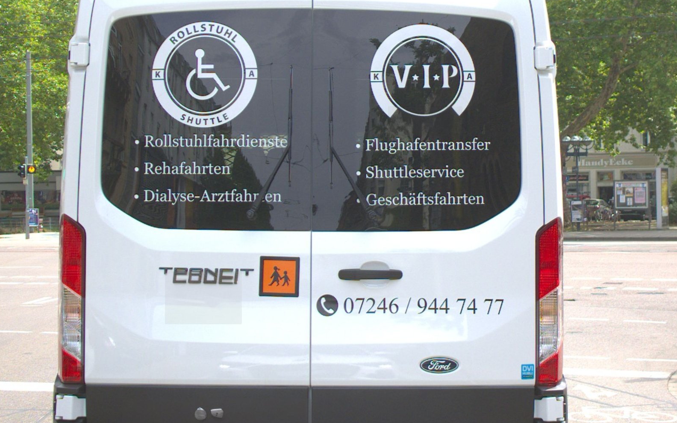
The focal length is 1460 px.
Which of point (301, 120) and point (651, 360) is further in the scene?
point (651, 360)

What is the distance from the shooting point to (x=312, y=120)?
5.33m

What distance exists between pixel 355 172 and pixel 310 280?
42 cm

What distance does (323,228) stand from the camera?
5284 mm

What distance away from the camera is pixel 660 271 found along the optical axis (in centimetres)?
2650

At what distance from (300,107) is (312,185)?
0.29 metres

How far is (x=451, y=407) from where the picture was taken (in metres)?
5.25

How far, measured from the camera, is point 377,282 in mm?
5312

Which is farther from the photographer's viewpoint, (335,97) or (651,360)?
(651,360)

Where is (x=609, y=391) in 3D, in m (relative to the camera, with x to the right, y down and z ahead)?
(2.22, 1.47, 11.99)

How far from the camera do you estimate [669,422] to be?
10.1 metres

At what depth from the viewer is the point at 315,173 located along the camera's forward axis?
5.42 metres

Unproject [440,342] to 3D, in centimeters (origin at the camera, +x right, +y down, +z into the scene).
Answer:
(37, 47, 527)

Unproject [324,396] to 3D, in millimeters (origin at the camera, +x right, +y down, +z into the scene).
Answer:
(-50, 658, 5251)

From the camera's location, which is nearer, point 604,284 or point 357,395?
point 357,395

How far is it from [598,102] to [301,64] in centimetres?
6335

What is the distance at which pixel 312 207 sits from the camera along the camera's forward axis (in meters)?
5.31

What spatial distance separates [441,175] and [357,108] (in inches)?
15.4

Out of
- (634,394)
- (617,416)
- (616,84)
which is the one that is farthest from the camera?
(616,84)

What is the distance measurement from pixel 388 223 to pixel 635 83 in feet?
211

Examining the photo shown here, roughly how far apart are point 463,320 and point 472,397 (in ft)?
0.90

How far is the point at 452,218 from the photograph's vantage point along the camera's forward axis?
5.34 metres

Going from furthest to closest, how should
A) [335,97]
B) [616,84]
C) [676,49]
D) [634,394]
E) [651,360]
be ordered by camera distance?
[616,84]
[676,49]
[651,360]
[634,394]
[335,97]
